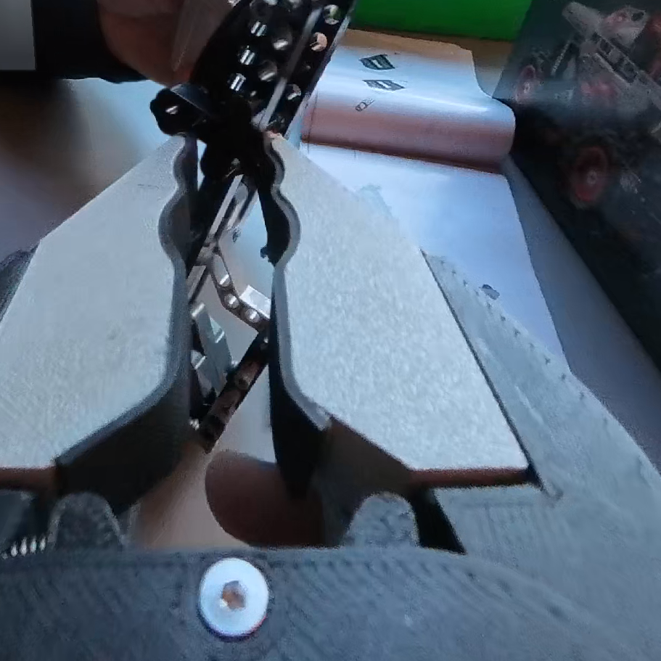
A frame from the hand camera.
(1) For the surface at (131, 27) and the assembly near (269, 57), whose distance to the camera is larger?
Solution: The surface at (131, 27)
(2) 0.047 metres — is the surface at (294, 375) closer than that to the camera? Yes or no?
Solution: No
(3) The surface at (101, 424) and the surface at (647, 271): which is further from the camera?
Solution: The surface at (647, 271)
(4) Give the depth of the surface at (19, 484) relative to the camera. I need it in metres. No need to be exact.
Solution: 0.06 metres
